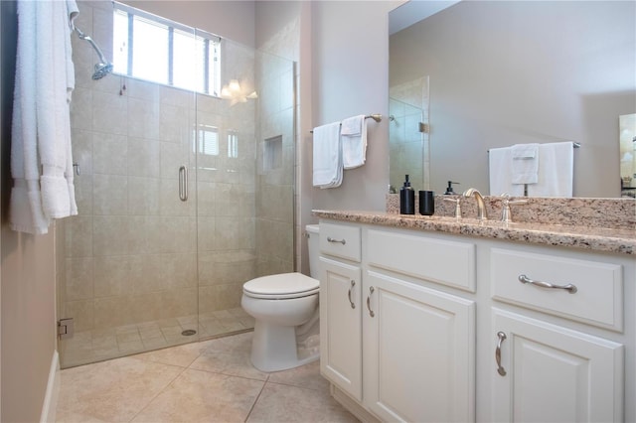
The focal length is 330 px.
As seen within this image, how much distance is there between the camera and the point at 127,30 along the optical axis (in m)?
2.46

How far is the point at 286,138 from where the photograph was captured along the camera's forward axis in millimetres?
2545

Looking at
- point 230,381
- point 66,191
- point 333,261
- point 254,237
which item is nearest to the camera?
point 66,191

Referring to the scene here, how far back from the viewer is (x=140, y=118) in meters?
2.46

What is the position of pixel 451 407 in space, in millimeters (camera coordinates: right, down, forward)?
(389, 572, 965)

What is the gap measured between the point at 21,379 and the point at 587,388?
140 cm

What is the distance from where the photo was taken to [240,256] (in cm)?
275

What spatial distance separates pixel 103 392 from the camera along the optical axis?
1.60m

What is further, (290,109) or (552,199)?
(290,109)

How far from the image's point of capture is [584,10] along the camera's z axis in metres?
1.12

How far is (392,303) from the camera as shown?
1.15m

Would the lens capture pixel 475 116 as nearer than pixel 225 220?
Yes

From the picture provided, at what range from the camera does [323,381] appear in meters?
1.71

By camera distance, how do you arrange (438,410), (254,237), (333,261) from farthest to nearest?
(254,237), (333,261), (438,410)

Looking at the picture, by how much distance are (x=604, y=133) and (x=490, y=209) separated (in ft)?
1.40

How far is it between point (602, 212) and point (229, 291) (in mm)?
2425

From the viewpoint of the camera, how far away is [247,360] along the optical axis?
194 cm

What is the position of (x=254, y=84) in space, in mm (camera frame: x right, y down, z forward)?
(-518, -1040, 2719)

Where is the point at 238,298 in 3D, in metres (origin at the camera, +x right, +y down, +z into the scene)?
(-0.65, 0.72, 2.73)

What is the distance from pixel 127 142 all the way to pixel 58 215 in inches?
76.1

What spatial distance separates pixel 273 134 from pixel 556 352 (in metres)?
2.29

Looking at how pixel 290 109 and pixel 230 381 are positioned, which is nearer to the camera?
pixel 230 381

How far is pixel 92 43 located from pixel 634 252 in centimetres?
267
